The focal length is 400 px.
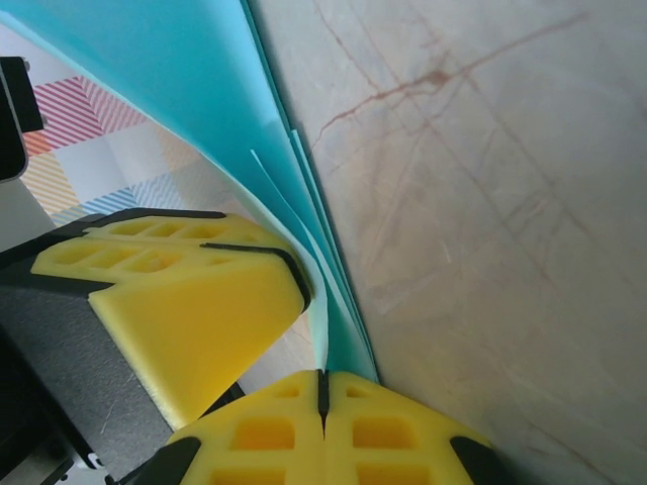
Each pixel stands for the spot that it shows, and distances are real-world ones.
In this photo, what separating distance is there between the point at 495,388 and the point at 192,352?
0.185ft

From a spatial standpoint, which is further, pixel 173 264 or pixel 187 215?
pixel 187 215

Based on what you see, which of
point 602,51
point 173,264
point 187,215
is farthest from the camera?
point 187,215

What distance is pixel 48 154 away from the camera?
57.8 centimetres

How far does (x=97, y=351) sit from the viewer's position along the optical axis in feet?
0.260

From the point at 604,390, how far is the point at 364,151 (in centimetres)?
3.9

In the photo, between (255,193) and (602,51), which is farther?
(255,193)

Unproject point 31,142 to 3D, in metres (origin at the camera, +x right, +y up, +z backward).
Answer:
(-0.413, 0.145, -0.565)

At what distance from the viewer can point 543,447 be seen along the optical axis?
2.00 inches

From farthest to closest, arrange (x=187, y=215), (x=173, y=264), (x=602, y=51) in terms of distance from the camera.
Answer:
(x=187, y=215) > (x=173, y=264) > (x=602, y=51)

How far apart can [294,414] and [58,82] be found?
661 millimetres

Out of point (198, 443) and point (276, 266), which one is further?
point (276, 266)

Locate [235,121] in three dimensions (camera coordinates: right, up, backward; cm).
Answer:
(-1.6, 2.3, -7.4)

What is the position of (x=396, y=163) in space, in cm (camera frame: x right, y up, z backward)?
(1.0, 1.0, -5.1)

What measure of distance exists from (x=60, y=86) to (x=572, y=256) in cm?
69.2

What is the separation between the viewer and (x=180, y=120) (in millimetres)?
76

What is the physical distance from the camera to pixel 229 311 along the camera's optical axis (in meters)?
0.082

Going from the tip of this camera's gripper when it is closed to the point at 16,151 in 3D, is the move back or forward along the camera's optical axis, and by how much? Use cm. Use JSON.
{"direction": "forward", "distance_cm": 2.4}

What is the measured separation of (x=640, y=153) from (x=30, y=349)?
10.9 centimetres

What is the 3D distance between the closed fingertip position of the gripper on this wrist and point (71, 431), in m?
0.073

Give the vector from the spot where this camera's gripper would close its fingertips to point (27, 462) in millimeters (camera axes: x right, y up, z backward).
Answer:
(-78, -23, -12)

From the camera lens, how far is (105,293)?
2.91 inches

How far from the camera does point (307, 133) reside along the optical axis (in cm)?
6.8

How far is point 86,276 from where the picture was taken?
0.270ft

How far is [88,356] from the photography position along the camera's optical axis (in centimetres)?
8.1

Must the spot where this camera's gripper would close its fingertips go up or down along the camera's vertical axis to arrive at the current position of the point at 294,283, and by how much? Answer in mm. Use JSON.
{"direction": "up", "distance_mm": 26}
